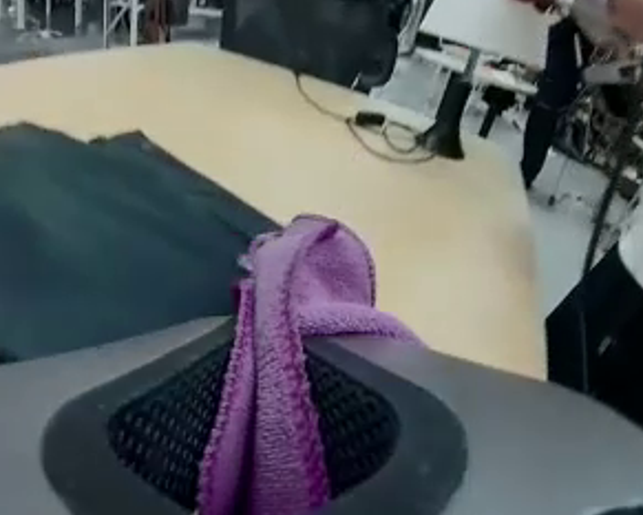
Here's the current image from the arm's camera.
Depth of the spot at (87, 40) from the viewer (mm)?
That's 2394 millimetres.
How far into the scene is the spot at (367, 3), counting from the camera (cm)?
The camera is 73.3 centimetres from the spot at (367, 3).
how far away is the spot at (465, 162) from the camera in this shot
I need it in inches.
It's roughly 22.9 inches from the lens.
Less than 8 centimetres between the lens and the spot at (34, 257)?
No
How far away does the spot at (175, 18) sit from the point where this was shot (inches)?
I'd estimate 64.7 inches.
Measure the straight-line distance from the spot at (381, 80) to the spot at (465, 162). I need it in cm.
Roughly 44.5 centimetres.
